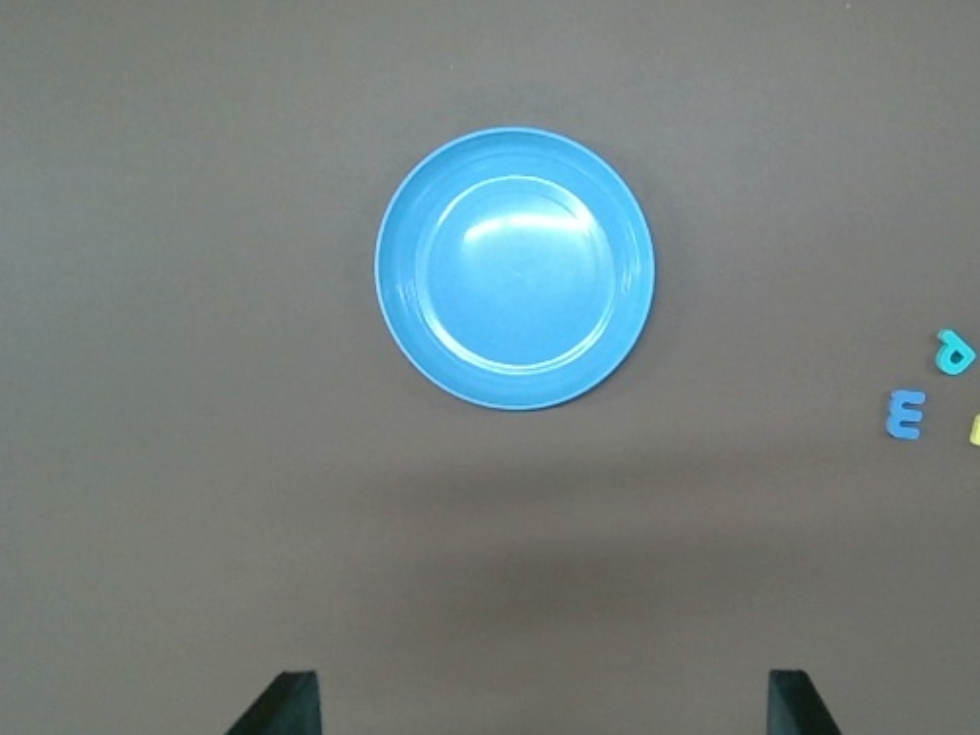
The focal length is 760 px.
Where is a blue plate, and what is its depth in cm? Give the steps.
Position in the image: (516, 249)
Opposite edges: (515, 128), (515, 408)
Apparent size = 408 - 128 = 280 px
Actual size ≈ 19.6 cm
Depth = focal length × actual size / apparent size = 760 × 19.6 / 280 = 53.2 cm
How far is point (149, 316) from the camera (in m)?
0.562
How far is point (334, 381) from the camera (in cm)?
56.9
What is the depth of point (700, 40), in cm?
53.8
